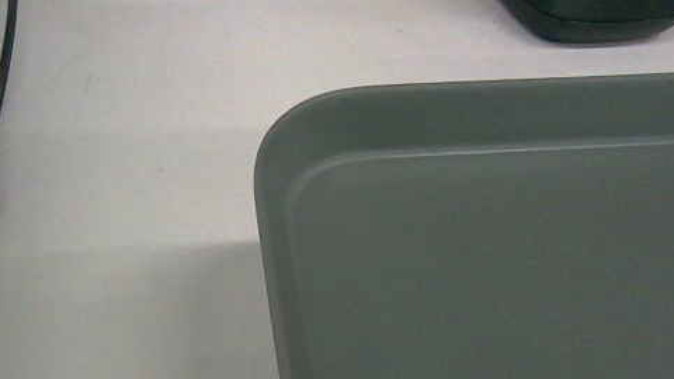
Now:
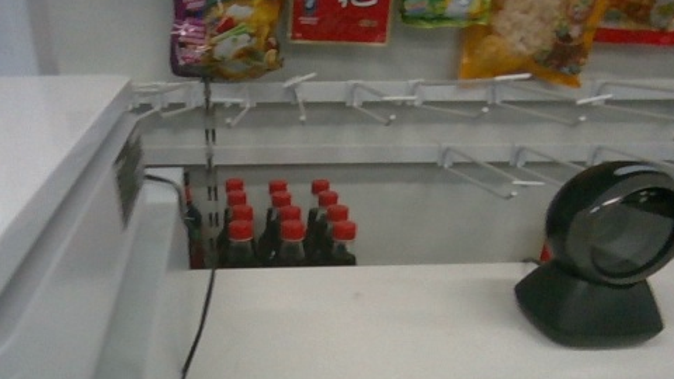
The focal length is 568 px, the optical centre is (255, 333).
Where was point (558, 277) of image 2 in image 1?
out of view
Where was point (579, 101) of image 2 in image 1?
out of view
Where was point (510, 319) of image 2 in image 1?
[482, 8]
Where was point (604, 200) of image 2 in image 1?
out of view
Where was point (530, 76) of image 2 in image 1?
out of view
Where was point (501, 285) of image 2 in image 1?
out of view
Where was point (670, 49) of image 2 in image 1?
out of view
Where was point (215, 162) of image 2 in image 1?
out of view
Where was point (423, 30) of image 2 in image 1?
out of view
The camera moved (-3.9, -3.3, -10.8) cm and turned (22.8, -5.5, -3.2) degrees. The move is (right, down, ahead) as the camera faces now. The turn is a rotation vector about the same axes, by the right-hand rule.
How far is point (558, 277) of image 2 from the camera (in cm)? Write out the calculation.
Match in image 1: out of view, so can't triangulate
Estimated depth ≈ 46.1 cm
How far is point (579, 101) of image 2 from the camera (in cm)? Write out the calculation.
Match in image 1: out of view, so can't triangulate
Estimated depth ≈ 93.7 cm
